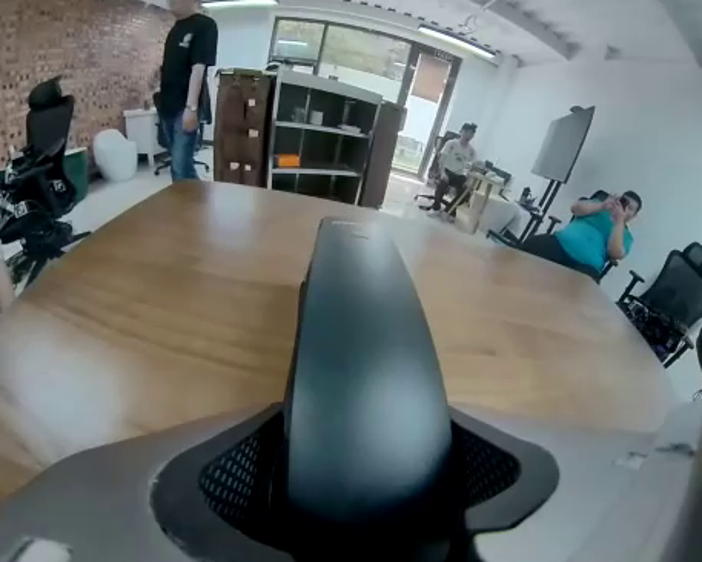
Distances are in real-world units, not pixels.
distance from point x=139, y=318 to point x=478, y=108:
451.8 cm
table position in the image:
x=146, y=300
